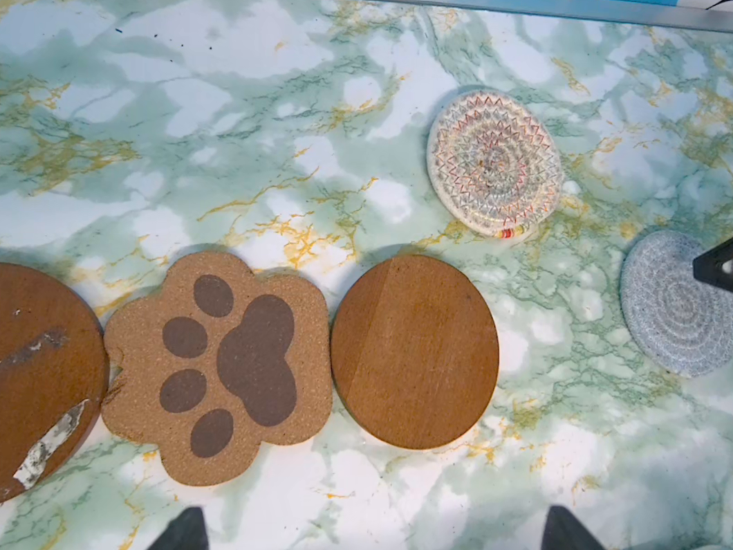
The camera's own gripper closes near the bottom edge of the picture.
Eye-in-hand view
Query: Is the cork paw near column 216, row 347 leftwards compared to the claw?
[A] Yes
[B] No
Result: A
Query: Depth estimate for the cork paw near column 216, row 347, please.
[A] 11 centimetres
[B] 17 centimetres
[C] 26 centimetres
Result: C
